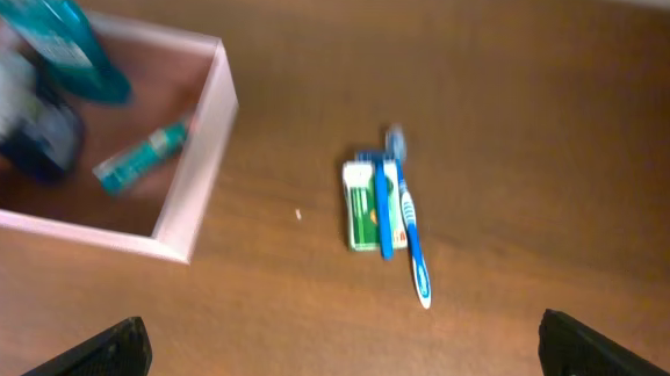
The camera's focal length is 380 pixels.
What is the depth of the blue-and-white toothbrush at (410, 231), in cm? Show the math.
True size ≈ 19.2 cm
Opposite edges: (392, 126), (424, 307)
Size in the image = sqrt((424 - 392)^2 + (307 - 126)^2) = 184 px
Depth = focal length * true size / size in the image = 380 * 19.2 / 184 = 39.7 cm
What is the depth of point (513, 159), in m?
0.440
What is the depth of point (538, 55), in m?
0.499
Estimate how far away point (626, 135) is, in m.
0.467
